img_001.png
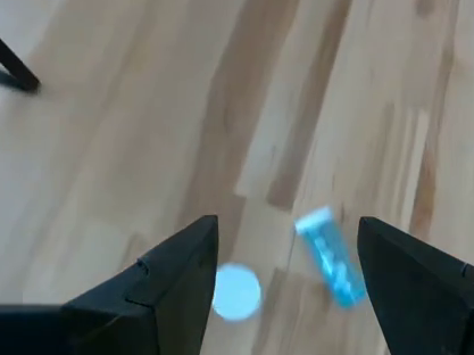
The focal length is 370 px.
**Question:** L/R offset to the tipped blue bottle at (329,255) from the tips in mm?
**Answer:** 36 right

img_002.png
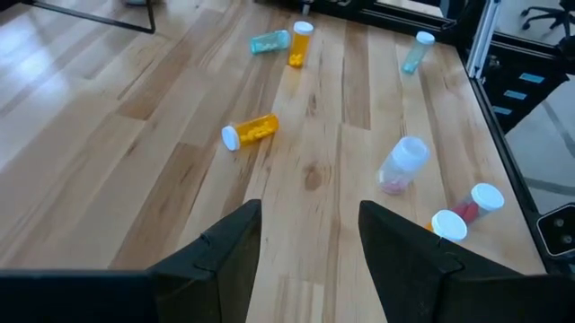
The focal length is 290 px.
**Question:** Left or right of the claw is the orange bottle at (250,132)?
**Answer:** left

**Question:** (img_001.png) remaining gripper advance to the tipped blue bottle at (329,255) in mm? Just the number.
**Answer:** 121

